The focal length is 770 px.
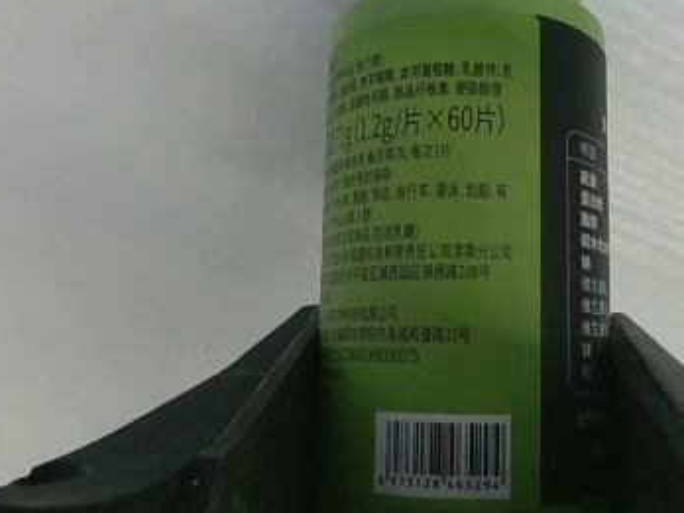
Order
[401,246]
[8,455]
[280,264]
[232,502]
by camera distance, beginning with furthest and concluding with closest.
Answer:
1. [8,455]
2. [280,264]
3. [401,246]
4. [232,502]

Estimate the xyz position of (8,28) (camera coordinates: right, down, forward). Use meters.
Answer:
(-0.082, -0.057, 0.202)

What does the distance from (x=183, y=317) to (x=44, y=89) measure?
0.222 ft

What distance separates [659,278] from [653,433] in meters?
0.106

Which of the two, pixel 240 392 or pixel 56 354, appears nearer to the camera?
pixel 240 392

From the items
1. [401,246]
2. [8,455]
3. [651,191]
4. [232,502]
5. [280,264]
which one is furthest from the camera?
[8,455]

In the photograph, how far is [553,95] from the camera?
4.27 inches

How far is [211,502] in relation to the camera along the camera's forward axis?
79mm

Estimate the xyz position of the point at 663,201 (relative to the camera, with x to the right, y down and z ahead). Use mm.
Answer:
(81, -14, 186)

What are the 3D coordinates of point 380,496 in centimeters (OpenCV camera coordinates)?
(0.5, 3.2, 10.3)

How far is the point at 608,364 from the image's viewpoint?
114 mm

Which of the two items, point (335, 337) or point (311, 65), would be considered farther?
point (311, 65)

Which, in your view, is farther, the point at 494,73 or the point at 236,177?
the point at 236,177

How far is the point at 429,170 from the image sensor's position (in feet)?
0.350

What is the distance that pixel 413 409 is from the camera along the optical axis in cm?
10.3

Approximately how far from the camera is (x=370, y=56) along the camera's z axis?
11.5 cm

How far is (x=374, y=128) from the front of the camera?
113 mm

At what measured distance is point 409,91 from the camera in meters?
0.110

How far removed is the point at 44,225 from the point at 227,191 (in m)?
0.050

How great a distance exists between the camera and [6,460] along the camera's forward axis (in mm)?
235

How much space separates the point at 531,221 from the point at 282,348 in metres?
0.044

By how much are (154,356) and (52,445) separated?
0.137ft

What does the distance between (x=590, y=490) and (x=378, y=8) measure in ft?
0.253
